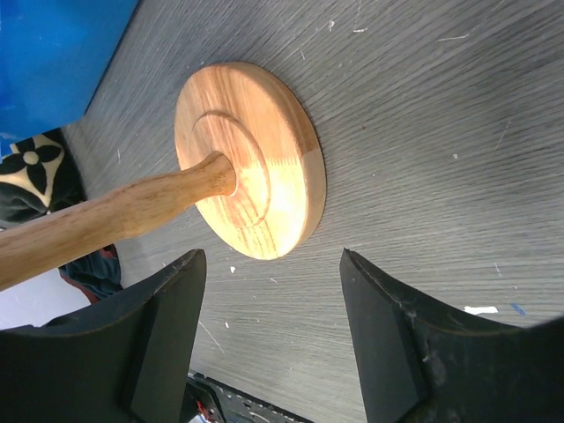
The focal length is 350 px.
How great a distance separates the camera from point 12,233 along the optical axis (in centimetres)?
17.1

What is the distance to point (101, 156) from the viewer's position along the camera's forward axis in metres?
0.519

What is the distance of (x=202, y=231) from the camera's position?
1.267 feet

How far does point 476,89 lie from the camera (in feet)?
0.497

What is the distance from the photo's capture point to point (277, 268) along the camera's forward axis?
31.3cm

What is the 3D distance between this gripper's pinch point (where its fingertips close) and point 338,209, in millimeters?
99

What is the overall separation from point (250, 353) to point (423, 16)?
38.6 centimetres

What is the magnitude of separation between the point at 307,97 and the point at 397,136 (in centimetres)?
6.4

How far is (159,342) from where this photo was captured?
9.3cm

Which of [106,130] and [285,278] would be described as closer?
[285,278]

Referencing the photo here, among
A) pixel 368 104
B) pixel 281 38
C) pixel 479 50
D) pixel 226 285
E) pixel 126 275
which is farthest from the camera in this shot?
pixel 126 275

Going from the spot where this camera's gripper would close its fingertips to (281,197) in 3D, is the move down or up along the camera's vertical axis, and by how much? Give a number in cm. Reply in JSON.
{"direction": "up", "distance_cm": 3.0}

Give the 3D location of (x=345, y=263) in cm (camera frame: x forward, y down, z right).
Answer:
(14.2, 2.0, 2.8)

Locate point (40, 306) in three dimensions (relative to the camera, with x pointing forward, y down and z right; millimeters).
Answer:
(793, 210, -547)

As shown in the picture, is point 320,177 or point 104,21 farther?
point 104,21

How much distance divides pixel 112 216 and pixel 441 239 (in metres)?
0.187

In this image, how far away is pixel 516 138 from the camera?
14.8 cm

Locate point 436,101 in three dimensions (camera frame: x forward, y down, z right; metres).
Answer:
(0.165, -0.055, 0.077)

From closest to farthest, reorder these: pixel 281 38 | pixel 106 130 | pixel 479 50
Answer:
1. pixel 479 50
2. pixel 281 38
3. pixel 106 130

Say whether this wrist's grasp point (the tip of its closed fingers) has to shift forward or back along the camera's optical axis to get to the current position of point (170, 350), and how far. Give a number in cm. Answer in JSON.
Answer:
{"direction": "back", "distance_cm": 4.6}

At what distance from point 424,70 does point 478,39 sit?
0.025 metres

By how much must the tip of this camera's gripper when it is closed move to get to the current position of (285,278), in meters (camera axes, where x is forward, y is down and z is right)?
(0.160, 0.038, 0.010)

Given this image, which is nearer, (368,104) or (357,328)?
(357,328)

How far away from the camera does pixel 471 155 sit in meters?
0.164

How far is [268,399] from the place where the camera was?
441mm

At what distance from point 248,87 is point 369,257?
0.448ft

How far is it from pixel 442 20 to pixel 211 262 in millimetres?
322
